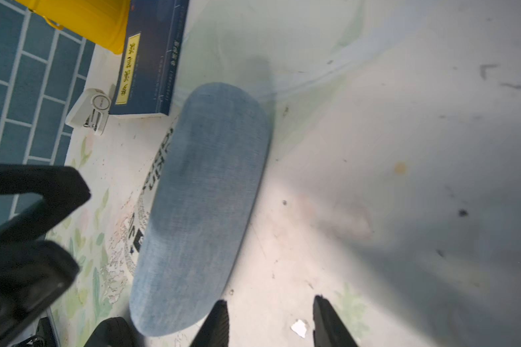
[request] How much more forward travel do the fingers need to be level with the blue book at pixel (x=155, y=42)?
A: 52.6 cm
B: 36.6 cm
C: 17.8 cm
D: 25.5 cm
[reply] D
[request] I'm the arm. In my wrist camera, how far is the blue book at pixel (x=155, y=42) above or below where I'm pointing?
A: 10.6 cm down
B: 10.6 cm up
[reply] B
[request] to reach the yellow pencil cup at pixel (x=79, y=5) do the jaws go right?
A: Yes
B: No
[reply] B
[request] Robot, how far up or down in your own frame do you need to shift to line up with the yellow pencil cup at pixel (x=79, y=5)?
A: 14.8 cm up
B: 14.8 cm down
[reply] A
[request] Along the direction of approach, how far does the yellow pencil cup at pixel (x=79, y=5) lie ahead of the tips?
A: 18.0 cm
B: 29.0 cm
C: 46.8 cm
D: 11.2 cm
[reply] B
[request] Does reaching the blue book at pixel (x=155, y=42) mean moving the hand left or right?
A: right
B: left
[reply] B
